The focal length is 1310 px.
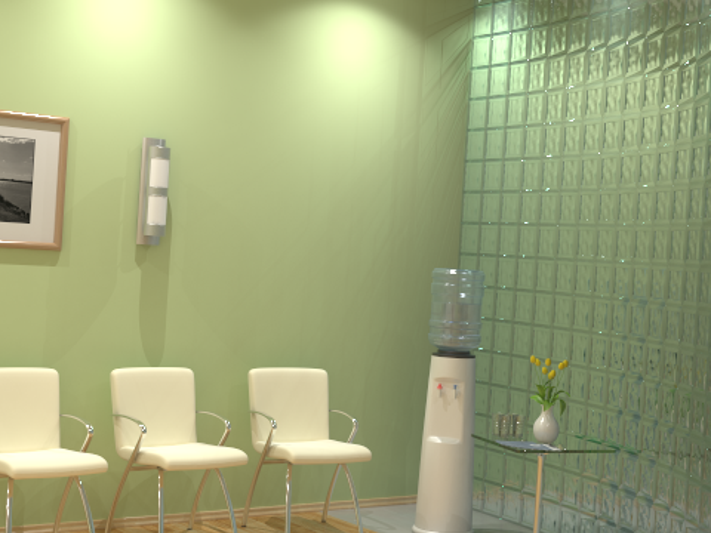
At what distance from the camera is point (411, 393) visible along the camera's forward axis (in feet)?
27.3

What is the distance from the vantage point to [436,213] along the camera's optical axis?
836cm

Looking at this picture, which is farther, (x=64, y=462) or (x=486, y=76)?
(x=486, y=76)

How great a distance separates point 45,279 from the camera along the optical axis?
22.8 feet

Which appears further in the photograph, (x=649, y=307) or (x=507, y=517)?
(x=507, y=517)

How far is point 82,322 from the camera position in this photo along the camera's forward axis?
708 cm

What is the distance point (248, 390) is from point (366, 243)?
46.2 inches

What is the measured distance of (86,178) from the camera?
705cm

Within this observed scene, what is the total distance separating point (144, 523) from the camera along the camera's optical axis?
7308 mm

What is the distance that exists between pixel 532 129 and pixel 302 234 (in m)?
1.52

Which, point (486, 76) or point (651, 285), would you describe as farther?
point (486, 76)

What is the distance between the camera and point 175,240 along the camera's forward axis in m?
7.35

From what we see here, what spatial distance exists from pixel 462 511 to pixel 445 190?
213cm

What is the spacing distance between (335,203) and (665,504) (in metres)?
2.73

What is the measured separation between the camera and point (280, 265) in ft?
25.4

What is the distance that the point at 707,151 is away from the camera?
611cm

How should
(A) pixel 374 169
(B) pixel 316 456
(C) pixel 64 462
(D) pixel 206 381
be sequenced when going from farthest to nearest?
(A) pixel 374 169
(D) pixel 206 381
(B) pixel 316 456
(C) pixel 64 462

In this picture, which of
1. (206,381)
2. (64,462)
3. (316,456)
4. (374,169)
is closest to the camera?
(64,462)

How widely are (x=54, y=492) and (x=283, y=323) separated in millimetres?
1613

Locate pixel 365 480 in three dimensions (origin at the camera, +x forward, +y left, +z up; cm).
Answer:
(814, -6, -132)

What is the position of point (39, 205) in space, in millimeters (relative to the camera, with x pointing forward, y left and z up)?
(6916, 1631, 319)

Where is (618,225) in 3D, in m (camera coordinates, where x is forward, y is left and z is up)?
(7.04, -1.42, 0.22)

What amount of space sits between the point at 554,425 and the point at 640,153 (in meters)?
1.52
